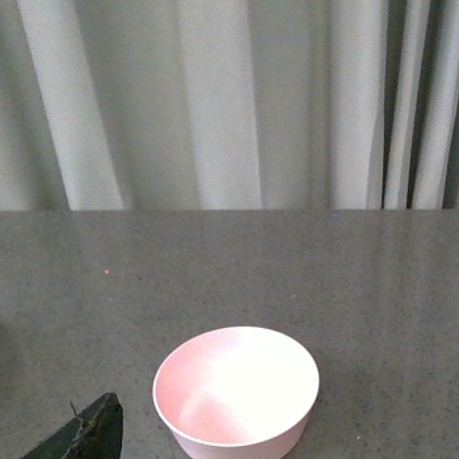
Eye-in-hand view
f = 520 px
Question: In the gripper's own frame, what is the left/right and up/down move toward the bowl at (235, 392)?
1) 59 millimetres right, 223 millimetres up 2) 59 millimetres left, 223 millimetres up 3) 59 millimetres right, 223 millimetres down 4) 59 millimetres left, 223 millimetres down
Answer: 4

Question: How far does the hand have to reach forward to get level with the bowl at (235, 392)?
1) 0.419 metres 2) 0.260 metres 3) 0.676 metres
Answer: 2

